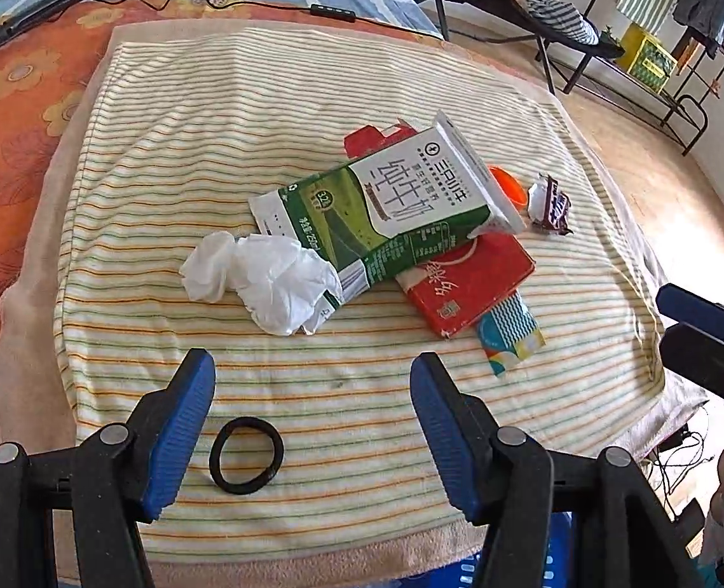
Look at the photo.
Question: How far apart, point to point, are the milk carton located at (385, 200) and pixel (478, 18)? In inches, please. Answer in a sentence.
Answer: The milk carton located at (385, 200) and pixel (478, 18) sit about 74.5 inches from each other.

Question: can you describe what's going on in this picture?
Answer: a black and blue gripper is reaching over a striped cloth with a pile of rubbish on it, including a green and white carton, a red box, crumpled white tissue and some wrappers. a black ring lies on its own near the gripper. there's orange floral fabric at the upper left, and a metal rack on a wooden-looking floor at the upper right.

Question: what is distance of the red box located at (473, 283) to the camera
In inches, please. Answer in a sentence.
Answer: From the look of it, the red box located at (473, 283) is 9.3 inches from the camera.

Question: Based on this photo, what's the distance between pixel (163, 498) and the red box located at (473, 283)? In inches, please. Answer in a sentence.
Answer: The real-world distance between pixel (163, 498) and the red box located at (473, 283) is approximately 8.1 inches.

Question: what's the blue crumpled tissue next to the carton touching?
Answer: the tissue is white, not blue, and it's against the carton

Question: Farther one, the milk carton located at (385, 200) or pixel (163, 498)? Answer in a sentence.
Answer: Of the milk carton located at (385, 200) and pixel (163, 498), the camera is farther from the milk carton located at (385, 200).

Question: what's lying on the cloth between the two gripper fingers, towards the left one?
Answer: a black ring

